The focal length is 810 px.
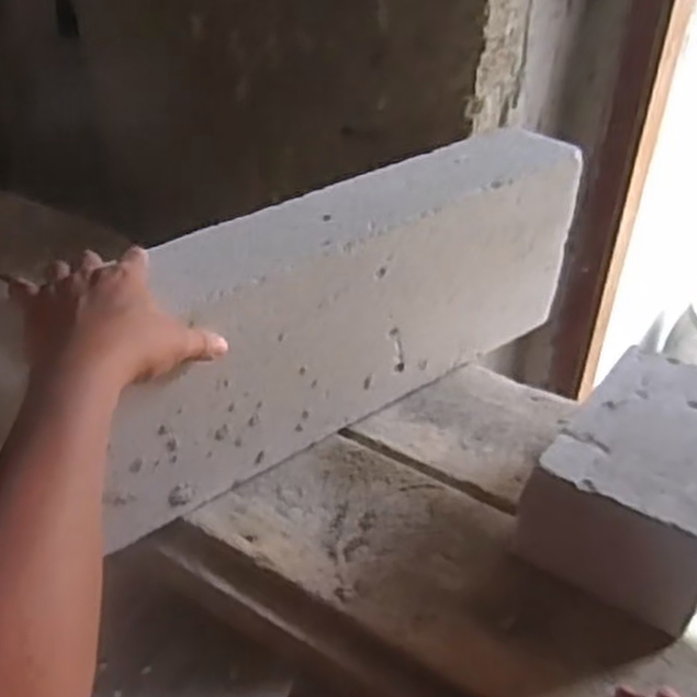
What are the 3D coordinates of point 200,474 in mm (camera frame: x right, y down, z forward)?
(-123, 105, 654)

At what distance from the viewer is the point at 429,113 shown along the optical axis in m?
1.000

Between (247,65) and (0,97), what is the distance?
69.5cm

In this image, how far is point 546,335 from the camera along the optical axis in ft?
4.561

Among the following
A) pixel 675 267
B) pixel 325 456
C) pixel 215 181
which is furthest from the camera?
pixel 675 267

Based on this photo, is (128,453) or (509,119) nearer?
(128,453)

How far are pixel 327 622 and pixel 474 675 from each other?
11.0 cm

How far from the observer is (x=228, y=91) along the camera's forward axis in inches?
46.01

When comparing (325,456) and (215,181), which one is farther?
(215,181)

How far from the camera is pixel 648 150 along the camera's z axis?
120.6 cm

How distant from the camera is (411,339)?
0.772 m

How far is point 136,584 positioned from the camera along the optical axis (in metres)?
1.698

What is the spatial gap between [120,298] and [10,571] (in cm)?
21.2

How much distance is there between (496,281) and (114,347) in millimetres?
461

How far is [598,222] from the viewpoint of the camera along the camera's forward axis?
1.259 metres

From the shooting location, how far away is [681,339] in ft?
6.795

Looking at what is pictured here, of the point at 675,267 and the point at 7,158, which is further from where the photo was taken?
the point at 675,267

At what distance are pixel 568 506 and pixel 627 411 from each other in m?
0.101

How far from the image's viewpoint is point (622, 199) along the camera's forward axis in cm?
124.3

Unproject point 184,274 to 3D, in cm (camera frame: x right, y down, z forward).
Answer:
(-12.4, -5.5, 60.7)

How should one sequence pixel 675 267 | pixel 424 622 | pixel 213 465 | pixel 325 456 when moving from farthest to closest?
pixel 675 267 > pixel 325 456 > pixel 213 465 > pixel 424 622

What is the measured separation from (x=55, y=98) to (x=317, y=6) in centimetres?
78.1

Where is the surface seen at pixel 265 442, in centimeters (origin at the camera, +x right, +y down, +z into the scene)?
(-7.3, 8.3, 69.4)
